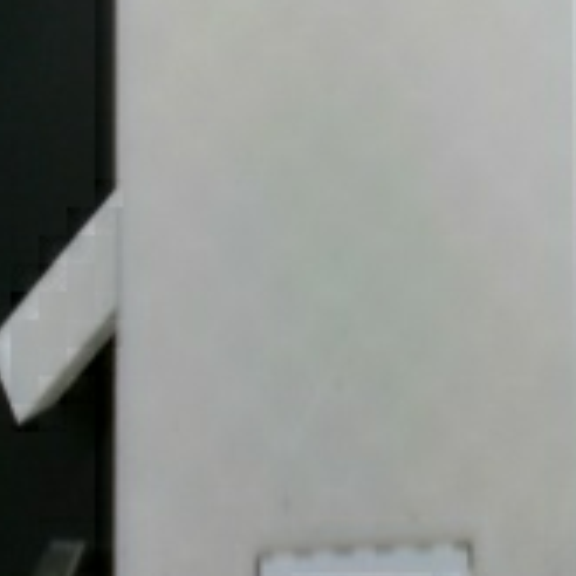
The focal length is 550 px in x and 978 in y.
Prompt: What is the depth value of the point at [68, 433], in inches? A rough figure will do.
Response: It's about 10 inches away.

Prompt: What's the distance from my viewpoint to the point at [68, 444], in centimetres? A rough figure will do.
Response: About 24 centimetres.

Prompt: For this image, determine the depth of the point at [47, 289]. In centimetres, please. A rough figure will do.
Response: It's 21 centimetres away.

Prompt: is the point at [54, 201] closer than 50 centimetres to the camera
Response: yes

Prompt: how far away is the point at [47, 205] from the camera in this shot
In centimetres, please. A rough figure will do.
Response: The depth is 24 centimetres.

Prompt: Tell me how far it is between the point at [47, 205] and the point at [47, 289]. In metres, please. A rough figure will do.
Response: About 0.04 metres, straight-line.

